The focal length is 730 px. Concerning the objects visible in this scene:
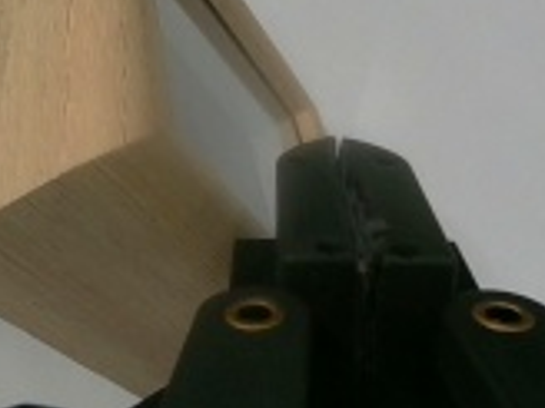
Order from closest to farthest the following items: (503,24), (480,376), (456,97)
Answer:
(480,376) → (456,97) → (503,24)

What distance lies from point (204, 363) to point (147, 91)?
3.0 cm

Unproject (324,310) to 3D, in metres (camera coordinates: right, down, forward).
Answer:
(0.006, 0.011, 0.079)

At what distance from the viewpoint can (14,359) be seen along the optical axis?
19.7cm

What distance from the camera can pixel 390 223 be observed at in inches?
3.30

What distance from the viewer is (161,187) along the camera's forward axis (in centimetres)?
7.7

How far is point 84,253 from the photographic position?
0.080 metres

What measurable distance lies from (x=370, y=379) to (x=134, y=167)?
0.114 feet

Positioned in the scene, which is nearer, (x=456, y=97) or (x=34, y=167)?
(x=34, y=167)

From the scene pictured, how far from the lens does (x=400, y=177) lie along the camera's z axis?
0.095 meters

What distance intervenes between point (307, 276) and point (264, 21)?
22.9cm

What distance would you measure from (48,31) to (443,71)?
19.8 centimetres

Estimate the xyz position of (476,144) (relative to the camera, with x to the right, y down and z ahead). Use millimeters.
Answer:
(66, -20, 235)

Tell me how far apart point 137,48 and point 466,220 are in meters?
0.154

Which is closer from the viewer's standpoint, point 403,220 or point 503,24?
point 403,220

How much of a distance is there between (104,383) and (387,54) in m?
0.156

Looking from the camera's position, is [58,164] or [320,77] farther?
[320,77]

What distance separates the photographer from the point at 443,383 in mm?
77

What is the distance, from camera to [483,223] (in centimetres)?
21.4

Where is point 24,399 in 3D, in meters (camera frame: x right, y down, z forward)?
(-0.065, 0.051, 0.190)

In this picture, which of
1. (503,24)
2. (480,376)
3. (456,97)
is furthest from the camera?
(503,24)

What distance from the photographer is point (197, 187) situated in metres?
0.080

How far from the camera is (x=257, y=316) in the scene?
0.074 m
